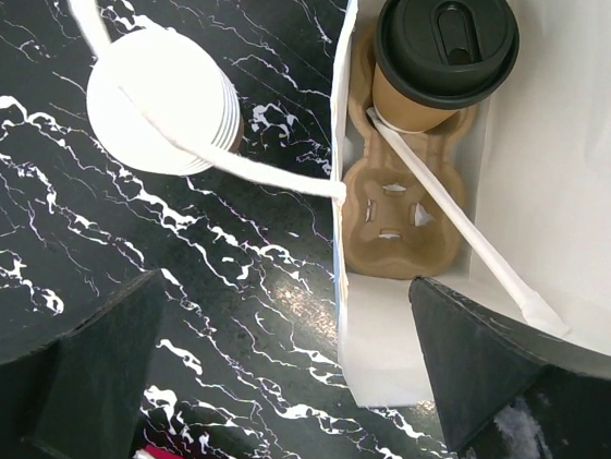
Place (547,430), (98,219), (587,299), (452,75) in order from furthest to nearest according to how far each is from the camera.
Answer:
(98,219) > (452,75) > (587,299) > (547,430)

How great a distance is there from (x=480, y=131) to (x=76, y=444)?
0.351 metres

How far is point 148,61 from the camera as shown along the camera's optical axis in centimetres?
26.1

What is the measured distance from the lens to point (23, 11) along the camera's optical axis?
39.8 cm

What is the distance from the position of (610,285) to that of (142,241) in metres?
0.376

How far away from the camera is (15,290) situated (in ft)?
1.414

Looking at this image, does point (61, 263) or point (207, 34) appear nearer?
point (207, 34)

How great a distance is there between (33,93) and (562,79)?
44.9 cm

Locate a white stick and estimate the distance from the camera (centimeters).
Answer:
(480,243), 26.5 centimeters

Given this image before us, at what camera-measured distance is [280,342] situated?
0.423 m

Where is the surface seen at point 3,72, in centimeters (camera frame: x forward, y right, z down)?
(40.6, -29.7, -15.4)

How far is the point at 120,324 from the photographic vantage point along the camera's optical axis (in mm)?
105

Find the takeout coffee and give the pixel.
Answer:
(447,39)

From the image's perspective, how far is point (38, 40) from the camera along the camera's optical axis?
40.1 cm

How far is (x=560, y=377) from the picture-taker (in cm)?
6.7

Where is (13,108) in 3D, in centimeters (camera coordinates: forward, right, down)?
(41.0, -28.9, -12.0)

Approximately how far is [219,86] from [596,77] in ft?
0.680

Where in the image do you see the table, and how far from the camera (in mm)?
[33,203], 419 mm

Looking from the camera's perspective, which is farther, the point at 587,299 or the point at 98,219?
the point at 98,219

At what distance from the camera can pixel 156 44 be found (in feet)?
0.851

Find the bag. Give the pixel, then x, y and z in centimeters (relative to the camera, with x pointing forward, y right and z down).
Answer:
[598, 128], at (21.9, 15.0, -5.2)

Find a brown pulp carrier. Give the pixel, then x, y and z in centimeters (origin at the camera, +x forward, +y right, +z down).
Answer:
(392, 208), at (40.0, 8.1, -1.9)
